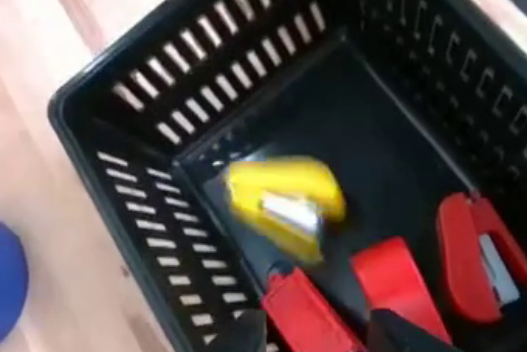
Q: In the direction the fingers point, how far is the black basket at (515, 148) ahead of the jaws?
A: 4.2 cm from the fingertips.
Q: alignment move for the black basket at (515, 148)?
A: 5.5 cm to the right and 3.1 cm up.
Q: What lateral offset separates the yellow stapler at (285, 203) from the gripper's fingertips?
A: Maybe 0.8 cm to the left.
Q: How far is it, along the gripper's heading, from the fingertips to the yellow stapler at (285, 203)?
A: 6.5 cm or so.
